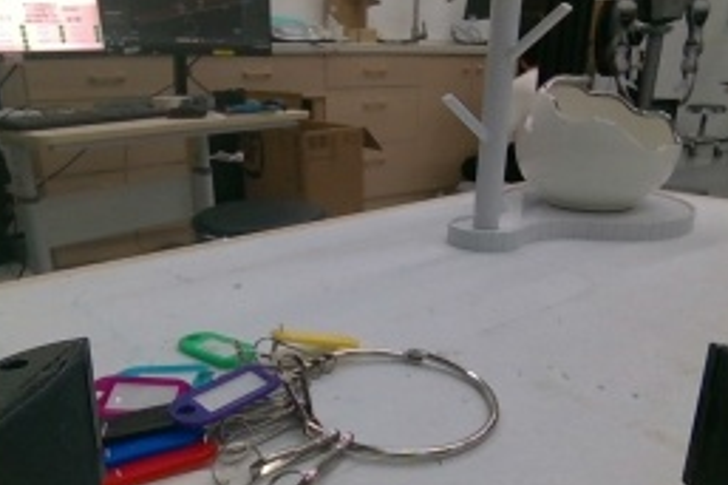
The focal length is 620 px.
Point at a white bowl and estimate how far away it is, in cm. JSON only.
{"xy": [596, 146], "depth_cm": 48.2}
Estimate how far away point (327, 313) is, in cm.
36.0
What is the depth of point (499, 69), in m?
0.432
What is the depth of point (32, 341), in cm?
32.5
